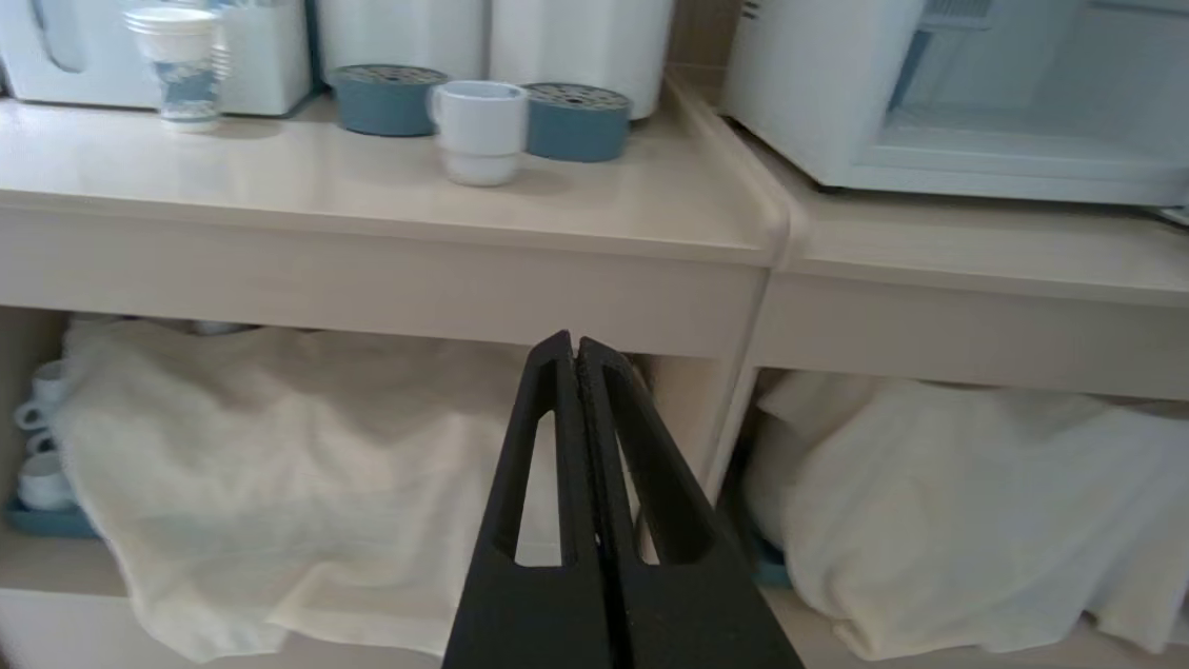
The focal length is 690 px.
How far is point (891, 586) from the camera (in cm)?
82.0
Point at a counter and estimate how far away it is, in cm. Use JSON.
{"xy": [262, 201], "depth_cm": 53.1}
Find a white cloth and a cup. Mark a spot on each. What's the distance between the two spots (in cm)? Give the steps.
White cloth: at (282, 463), depth ~ 79.0 cm
Cup: at (479, 128), depth ~ 56.0 cm
Difference across the image ~ 38.4 cm
Depth difference = 79.0 - 56.0 = 23.0 cm
Total distance = sqrt(difference across the image**2 + depth difference**2) = sqrt(38.4**2 + 23.0**2) = 44.8 cm
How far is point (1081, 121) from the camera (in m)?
0.733
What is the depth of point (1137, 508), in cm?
77.9
